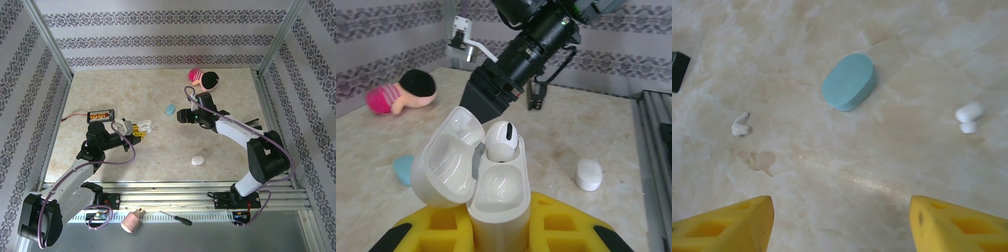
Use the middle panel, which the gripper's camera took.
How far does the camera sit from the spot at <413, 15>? 67.8 cm.
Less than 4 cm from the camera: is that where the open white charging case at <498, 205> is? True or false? False.
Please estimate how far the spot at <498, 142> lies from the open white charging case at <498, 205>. 3.0 cm.
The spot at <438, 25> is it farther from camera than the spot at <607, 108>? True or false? True.
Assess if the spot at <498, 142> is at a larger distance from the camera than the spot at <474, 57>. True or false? False.
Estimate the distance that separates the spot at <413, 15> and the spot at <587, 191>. 72.7 cm.
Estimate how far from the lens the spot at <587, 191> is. 34.5 cm.
